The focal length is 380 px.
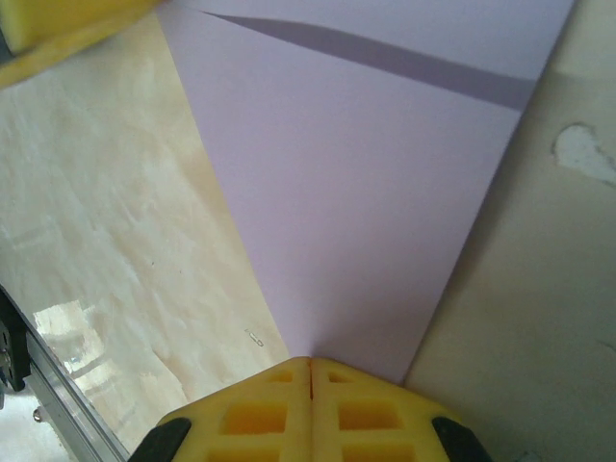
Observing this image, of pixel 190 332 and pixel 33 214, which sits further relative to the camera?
pixel 33 214

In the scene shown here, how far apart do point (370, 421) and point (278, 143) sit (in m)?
0.061

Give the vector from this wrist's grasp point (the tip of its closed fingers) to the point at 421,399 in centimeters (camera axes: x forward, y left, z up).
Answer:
(-2.3, -2.0, 0.5)

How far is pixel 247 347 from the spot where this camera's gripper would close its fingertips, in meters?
0.024

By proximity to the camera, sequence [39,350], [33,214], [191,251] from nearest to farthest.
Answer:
[191,251]
[33,214]
[39,350]

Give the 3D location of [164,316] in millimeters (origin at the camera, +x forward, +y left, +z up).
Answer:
(136, 52, -29)

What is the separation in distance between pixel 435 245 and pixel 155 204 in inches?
3.61

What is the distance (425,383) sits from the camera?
76 mm

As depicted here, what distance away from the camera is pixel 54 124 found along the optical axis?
0.158m

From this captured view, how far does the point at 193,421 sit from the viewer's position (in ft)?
0.208

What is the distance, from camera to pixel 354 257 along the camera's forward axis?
0.260 feet

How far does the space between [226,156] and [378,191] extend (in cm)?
4.4

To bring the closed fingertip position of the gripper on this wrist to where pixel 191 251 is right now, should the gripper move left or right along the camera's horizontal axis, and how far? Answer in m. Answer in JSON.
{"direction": "left", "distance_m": 0.037}

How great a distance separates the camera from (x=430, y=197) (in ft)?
0.217

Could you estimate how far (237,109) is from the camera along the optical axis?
0.091 meters

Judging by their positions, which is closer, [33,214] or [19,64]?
[19,64]

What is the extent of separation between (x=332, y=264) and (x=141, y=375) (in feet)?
0.394

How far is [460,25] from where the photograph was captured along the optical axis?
58 mm

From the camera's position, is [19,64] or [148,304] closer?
[19,64]

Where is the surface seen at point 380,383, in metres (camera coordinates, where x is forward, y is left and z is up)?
(0.077, -0.015, -0.030)

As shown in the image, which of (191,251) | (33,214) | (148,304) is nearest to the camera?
(191,251)

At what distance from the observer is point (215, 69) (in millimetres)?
92

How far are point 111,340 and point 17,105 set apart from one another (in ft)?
0.397

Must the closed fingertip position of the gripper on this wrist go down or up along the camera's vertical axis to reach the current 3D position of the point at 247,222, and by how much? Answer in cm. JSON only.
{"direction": "up", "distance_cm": 3.8}

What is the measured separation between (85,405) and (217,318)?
166 mm

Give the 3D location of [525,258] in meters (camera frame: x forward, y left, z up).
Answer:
(0.059, -0.034, -0.004)

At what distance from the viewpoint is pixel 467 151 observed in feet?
0.199
